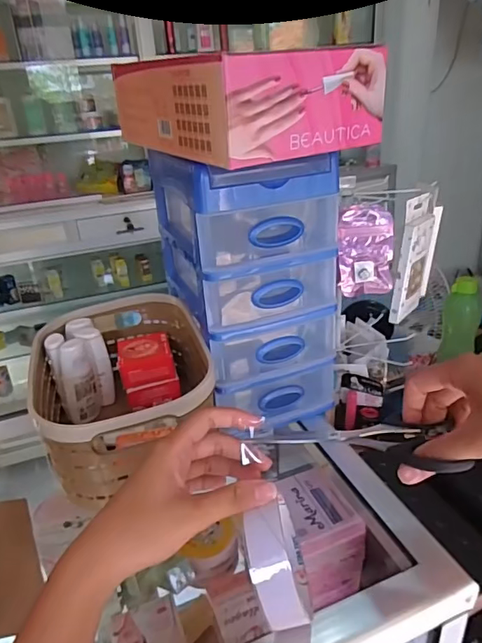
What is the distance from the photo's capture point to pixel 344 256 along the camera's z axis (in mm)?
539

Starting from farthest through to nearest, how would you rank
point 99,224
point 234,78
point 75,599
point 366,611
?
1. point 99,224
2. point 366,611
3. point 234,78
4. point 75,599

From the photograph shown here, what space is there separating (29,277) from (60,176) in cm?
37.7

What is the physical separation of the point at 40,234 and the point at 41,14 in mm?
674

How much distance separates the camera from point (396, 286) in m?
0.554

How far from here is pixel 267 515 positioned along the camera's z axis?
302mm

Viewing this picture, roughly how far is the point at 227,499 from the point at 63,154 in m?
1.784

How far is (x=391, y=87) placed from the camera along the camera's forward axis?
2101 millimetres

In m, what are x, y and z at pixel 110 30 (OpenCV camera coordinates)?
(-0.424, -0.946, 1.563)

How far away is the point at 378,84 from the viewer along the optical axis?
35.2cm

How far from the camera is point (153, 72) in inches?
13.91

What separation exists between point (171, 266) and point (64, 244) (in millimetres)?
1216

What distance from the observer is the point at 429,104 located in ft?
6.789

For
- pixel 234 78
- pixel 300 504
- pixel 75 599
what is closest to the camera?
pixel 75 599

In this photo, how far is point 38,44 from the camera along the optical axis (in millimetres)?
1519

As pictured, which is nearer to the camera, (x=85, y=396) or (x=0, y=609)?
(x=0, y=609)

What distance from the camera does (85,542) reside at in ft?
0.899

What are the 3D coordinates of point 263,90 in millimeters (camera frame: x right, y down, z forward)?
(14, -147, 306)

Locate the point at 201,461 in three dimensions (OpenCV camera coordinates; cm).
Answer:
(-3.0, 10.5, 35.9)

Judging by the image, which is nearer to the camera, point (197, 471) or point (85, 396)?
point (197, 471)

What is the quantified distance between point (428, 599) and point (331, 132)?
33.6 centimetres

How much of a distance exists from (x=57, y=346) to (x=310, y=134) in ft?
1.030
